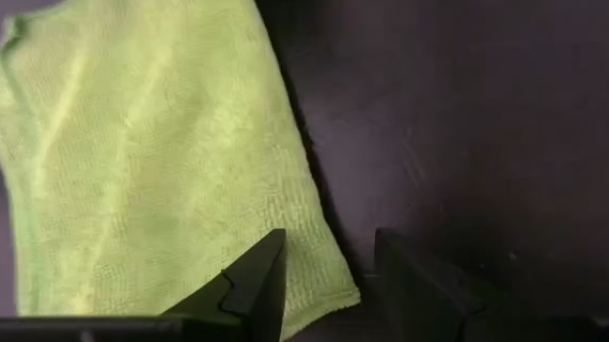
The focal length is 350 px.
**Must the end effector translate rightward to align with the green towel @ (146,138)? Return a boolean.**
False

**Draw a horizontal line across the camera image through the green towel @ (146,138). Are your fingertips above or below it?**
The fingertips appear below the green towel @ (146,138) in the camera image.

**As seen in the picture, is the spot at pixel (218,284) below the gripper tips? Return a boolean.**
True.

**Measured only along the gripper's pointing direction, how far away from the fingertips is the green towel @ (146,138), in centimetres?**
About 4.3 centimetres along the axis.

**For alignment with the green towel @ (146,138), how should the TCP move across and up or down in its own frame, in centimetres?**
You'd move 7.3 centimetres left and 2.5 centimetres up.

